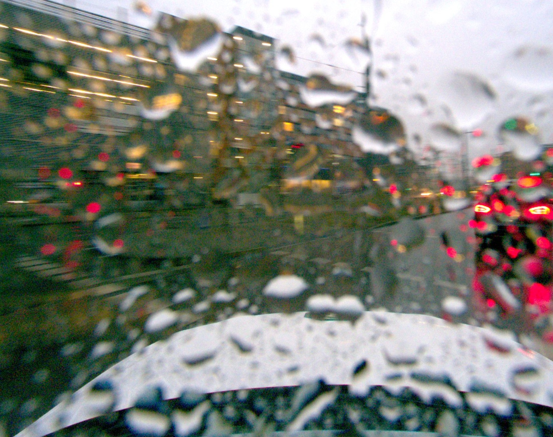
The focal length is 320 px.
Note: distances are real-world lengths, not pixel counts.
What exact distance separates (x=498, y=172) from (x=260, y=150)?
30.9 ft

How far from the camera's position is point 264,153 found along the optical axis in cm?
1415

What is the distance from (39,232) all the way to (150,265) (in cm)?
3971

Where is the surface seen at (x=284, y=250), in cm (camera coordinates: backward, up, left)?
(-855, -79, -29)

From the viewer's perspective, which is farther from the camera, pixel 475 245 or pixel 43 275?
pixel 475 245

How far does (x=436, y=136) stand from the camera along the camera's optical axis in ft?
67.2

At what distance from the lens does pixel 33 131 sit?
3905cm

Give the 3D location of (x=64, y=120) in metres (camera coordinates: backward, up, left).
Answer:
(-40.21, 11.21, 23.61)

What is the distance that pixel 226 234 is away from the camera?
8.52 m

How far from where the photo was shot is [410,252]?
7.68 metres

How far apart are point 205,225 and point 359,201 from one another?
126ft

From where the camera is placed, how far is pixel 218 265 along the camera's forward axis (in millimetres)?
8181

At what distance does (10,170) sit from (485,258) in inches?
1805

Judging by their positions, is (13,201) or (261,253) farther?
(13,201)

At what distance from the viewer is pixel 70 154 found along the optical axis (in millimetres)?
40850

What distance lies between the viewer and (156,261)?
7.76 meters

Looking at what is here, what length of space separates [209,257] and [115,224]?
15.2m

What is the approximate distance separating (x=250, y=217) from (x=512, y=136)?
673 cm

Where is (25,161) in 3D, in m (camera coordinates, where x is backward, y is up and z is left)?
(-39.00, 6.30, 26.47)

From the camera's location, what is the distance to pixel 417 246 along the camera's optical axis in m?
8.48

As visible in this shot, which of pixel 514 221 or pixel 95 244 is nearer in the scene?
pixel 514 221

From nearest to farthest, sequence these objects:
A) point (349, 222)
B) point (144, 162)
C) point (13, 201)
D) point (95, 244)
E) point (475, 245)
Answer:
1. point (475, 245)
2. point (95, 244)
3. point (349, 222)
4. point (144, 162)
5. point (13, 201)

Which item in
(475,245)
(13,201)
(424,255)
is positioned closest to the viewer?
(424,255)
